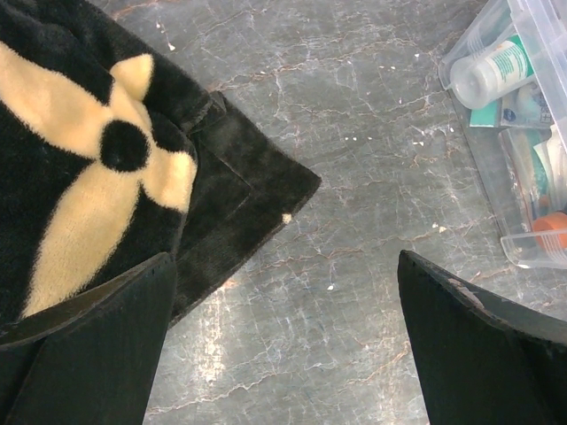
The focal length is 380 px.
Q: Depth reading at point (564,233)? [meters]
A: ~0.260 meters
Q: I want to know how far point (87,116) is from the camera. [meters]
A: ~0.202 meters
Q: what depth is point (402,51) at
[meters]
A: ~0.352 meters
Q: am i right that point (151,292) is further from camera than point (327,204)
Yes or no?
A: No
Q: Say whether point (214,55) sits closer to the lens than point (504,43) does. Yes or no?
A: No
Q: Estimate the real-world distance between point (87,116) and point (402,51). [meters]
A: ~0.279 meters
